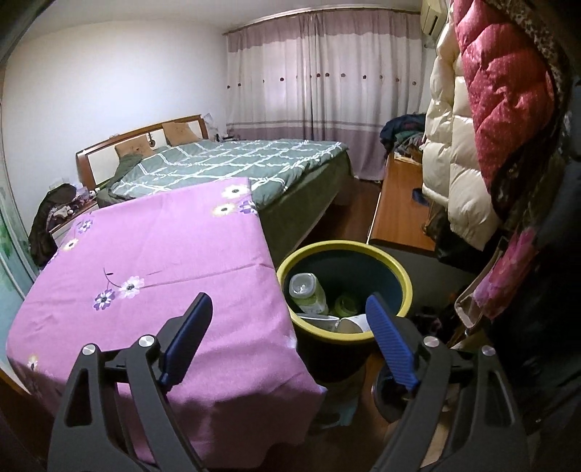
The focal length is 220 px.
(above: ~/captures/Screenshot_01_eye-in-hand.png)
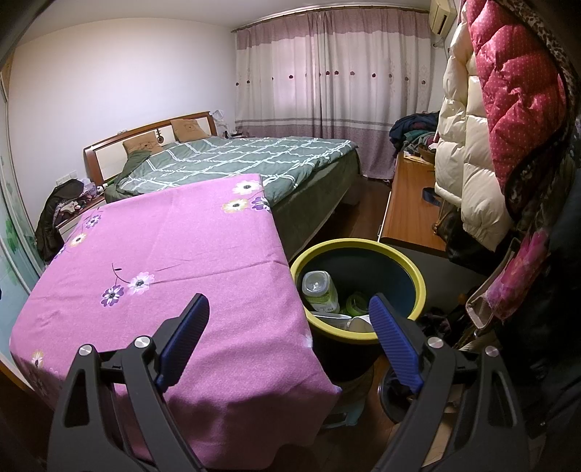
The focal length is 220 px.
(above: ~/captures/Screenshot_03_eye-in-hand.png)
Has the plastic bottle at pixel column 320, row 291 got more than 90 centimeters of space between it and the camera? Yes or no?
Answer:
No
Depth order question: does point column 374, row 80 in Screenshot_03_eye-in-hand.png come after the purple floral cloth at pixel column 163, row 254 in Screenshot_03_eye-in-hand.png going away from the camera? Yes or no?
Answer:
Yes
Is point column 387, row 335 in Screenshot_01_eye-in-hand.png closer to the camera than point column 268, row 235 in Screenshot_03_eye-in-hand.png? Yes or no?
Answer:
Yes
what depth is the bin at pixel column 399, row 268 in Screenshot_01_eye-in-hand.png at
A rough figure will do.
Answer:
36 centimeters
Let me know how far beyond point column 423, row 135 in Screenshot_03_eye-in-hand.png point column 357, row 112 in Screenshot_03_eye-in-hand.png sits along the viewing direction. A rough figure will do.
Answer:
84 centimeters
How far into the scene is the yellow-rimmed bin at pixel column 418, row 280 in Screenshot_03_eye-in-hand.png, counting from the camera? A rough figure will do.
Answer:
33 centimeters
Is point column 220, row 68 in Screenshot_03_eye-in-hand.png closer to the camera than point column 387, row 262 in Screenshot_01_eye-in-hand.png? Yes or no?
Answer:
No
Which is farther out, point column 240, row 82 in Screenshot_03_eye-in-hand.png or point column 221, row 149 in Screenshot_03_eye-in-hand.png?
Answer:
Point column 240, row 82 in Screenshot_03_eye-in-hand.png
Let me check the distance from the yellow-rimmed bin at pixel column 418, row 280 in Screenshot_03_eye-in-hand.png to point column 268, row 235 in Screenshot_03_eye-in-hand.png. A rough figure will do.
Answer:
27 centimeters
